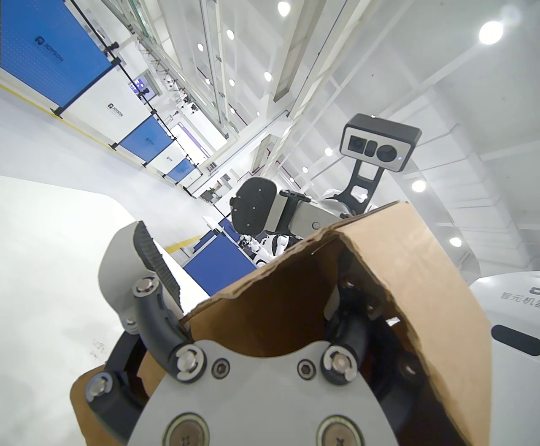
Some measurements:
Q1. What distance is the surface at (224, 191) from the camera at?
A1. 657 centimetres

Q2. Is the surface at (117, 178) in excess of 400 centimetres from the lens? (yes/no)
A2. no

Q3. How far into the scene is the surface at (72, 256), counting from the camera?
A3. 31 centimetres

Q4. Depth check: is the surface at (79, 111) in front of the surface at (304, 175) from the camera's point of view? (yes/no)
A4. yes

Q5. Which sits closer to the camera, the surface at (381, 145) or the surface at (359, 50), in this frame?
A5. the surface at (381, 145)

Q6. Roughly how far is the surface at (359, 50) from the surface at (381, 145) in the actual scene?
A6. 448 centimetres

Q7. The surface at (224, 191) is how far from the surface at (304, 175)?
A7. 285 centimetres

